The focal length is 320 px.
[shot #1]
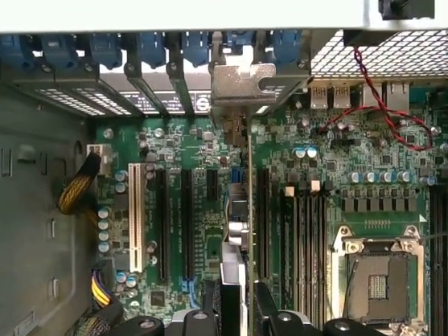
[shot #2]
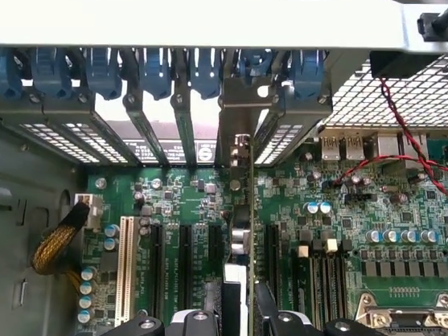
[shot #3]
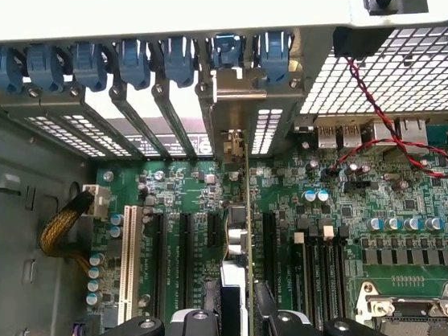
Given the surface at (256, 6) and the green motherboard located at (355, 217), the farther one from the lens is the green motherboard located at (355, 217).
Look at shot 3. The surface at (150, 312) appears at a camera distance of 22.4 centimeters.
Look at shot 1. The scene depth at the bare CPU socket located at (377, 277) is 26.4 centimeters.
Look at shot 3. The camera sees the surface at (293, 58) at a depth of 14.8 centimeters.
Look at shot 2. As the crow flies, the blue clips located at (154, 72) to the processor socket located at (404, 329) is 23.6 centimeters.
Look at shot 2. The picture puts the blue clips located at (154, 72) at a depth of 12.1 centimeters.
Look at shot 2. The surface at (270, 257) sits 22.3 centimeters from the camera.
